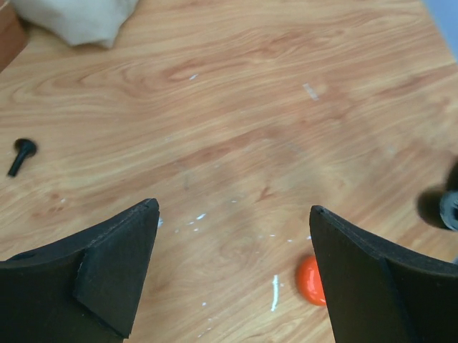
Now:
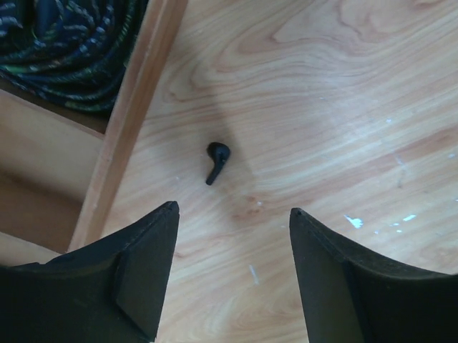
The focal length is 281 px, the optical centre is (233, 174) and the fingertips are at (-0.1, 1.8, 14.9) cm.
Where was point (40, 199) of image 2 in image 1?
out of view
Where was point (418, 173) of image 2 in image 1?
[198, 178]
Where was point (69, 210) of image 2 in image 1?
out of view
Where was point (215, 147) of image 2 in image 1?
[24, 141]
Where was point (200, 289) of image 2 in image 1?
out of view
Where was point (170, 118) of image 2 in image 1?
out of view
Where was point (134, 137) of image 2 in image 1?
out of view
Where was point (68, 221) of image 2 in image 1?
out of view
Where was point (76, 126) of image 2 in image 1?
out of view
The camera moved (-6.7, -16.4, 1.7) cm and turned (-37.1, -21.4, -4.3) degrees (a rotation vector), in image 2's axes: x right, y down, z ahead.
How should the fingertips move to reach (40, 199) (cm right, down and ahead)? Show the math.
In image 1: out of view, so can't triangulate
Depth by eye ≈ 19.3 cm
Right of the camera ≈ -13.5 cm
Down from the camera ≈ 1.7 cm
From the fingertips = (right, down, depth) - fingertips = (-13.5, 1.7, 19.3) - (-0.1, 1.8, 14.9) = (-13.4, -0.1, 4.4) cm
Between the fingers? no
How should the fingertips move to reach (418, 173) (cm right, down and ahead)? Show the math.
In image 1: (198, 178)
Lens distortion: small
With the camera's turn undone = (198, 178) rotated by (37.1, 21.4, 4.3) degrees = (322, -37)
Parallax in y = -37 - 173 = -210 px
Pixels from centre = -37 - 174 = -211 px
Depth = (focal length · move down - pixels from centre · move ahead) / parallax = (281 · (-16.4) - (-211) · 1.7) / (-210) = (-4608.4 - (-358.7)) / (-210) = -4249.7 / (-210) = 20.2 cm
Right of the camera ≈ 13.6 cm
Down from the camera ≈ -0.1 cm
From the fingertips = (right, down, depth) - fingertips = (13.6, -0.1, 20.2) - (-0.1, 1.8, 14.9) = (13.7, -1.9, 5.3) cm
Between the fingers? no
